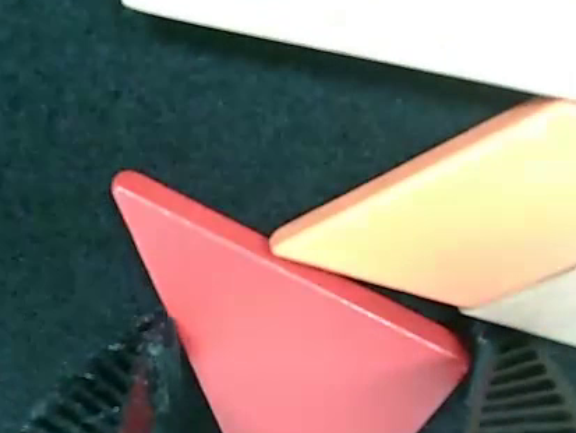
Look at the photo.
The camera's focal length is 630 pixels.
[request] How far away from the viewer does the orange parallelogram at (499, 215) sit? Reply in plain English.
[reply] That's 100 millimetres.
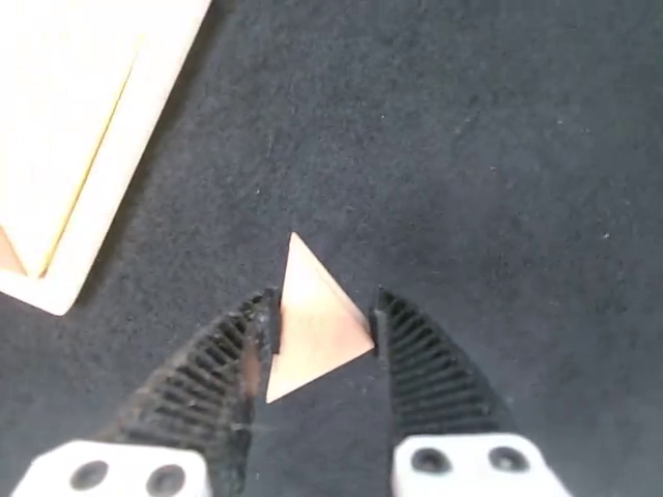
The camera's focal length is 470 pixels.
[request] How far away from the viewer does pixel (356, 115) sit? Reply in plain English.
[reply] That's 153 millimetres.
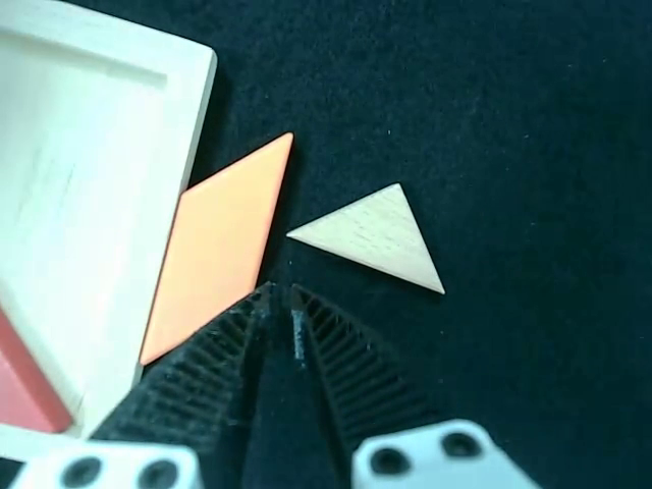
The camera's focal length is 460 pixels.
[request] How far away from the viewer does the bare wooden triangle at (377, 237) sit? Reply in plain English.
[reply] That's 131 millimetres.
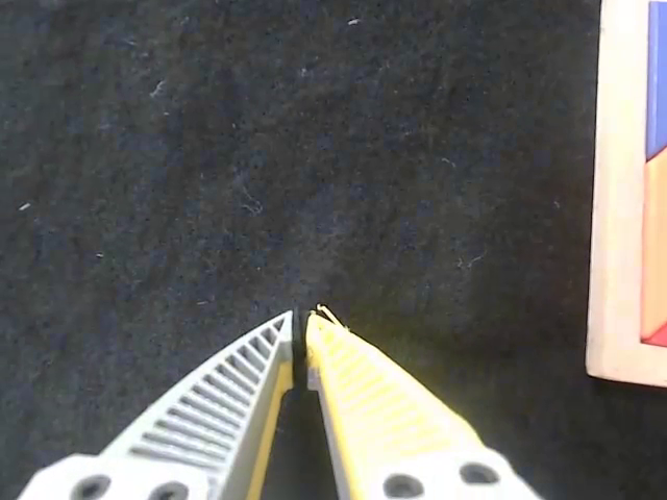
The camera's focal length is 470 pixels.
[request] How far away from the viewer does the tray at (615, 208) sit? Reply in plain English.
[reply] That's 139 millimetres.
